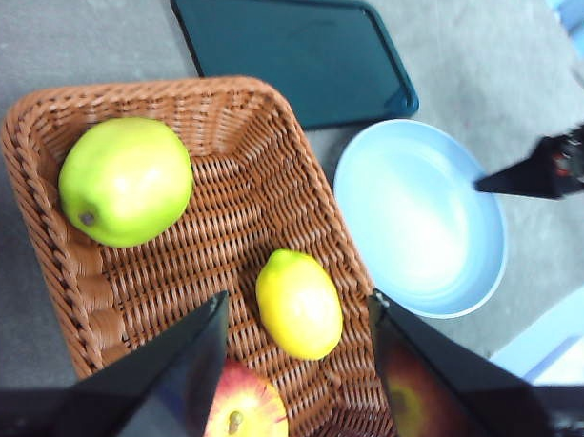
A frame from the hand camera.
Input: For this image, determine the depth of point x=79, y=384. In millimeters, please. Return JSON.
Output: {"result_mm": 82}
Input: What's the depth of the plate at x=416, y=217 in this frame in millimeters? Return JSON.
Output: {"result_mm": 461}
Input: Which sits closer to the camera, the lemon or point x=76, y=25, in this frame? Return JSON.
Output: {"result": "lemon"}
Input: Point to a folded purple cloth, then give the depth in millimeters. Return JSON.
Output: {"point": null, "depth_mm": null}
